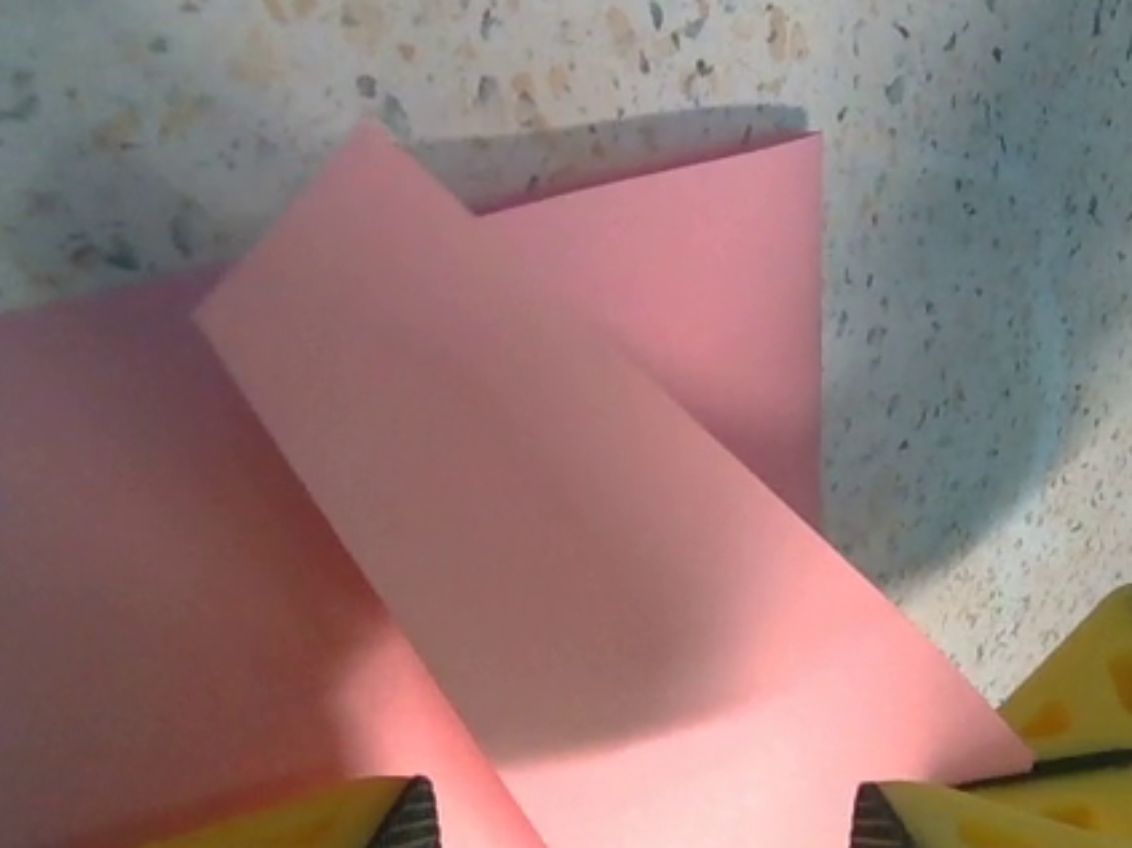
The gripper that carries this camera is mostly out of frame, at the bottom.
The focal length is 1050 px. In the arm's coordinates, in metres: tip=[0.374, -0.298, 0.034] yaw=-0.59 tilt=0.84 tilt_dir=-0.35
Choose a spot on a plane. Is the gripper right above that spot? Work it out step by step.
Plane: at (523, 504)
Spot straight below the gripper: (536, 767)
Offset right in the image ~ 0.000 m
Offset up in the image ~ 0.027 m
Image right, in the arm's axes = (cos(yaw), sin(yaw)) = (cos(-0.59), sin(-0.59)) = (0.831, -0.556)
Image up, in the arm's axes = (-sin(yaw), cos(yaw)) = (0.556, 0.831)
Move = offset right * image right + offset up * image up = 0.000 * (0.831, -0.556) + 0.027 * (0.556, 0.831) = (0.015, 0.022) m
Target = tip + move = (0.374, -0.298) + (0.015, 0.022) = (0.389, -0.276) m
Length of the move = sqrt(0.015**2 + 0.022**2) = 0.027 m
Lined up (within 0.02 m)? 0.027 >= 0.02, so no
